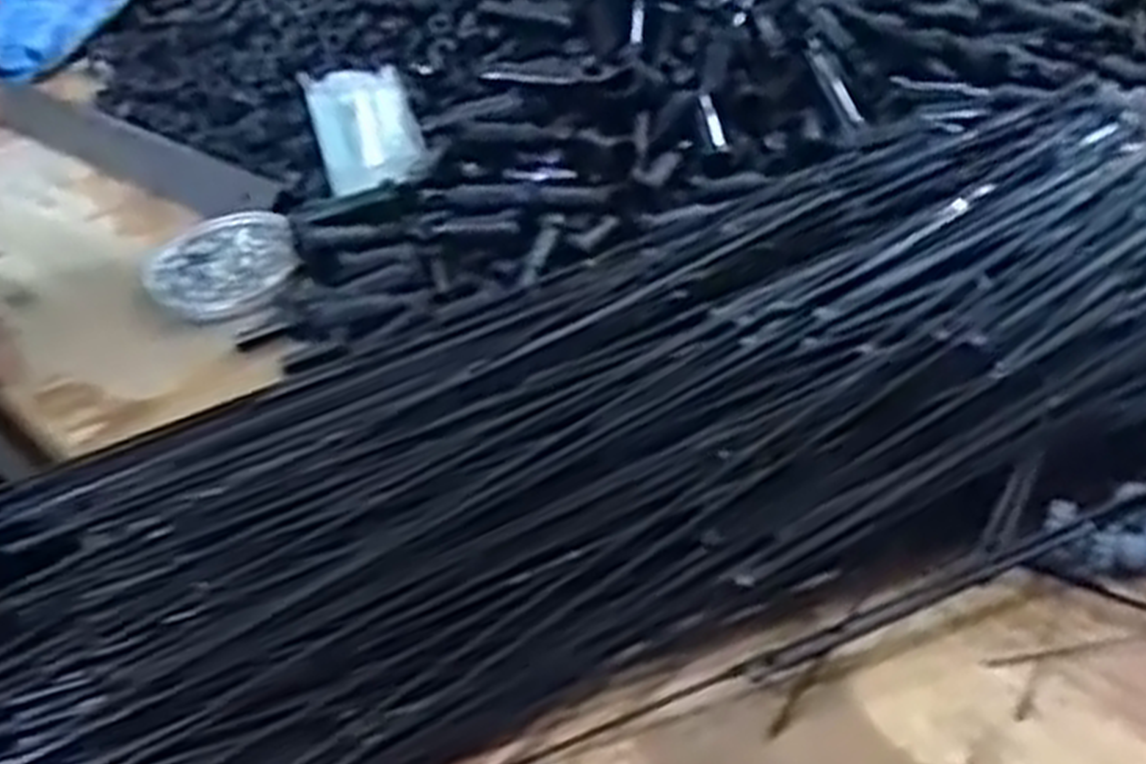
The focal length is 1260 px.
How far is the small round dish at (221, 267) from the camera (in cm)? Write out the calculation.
Edge pixels: (143, 289), (296, 246)
Real size ≈ 9.4 cm
Apparent size = √((296 - 143)² + (289 - 246)²) = 159 px
Depth = focal length × real size / apparent size = 1260 × 9.4 / 159 = 74.5 cm
